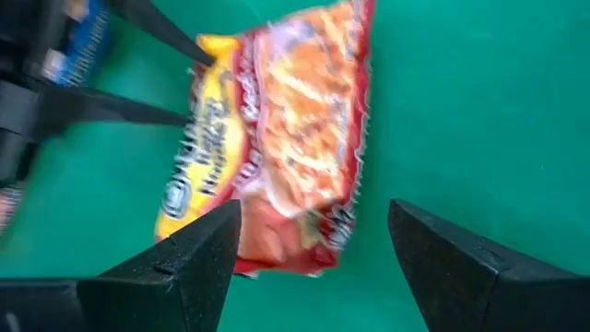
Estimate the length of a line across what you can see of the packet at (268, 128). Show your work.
Actual size ≈ 12.0 cm
Endpoints: (247, 275), (285, 18)
Size in the image = √((285 − 247)² + (275 − 18)²) = 260 px
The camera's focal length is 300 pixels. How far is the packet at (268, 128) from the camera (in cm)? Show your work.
Depth = focal length × actual size / size in the image = 300 × 12.0 / 260 = 13.8 cm
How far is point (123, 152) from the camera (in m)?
0.227
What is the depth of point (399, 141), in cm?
14.7
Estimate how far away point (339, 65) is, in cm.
13.2
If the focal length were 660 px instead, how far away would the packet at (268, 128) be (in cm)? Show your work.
Depth = focal length × actual size / size in the image = 660 × 12.0 / 260 = 30.5 cm
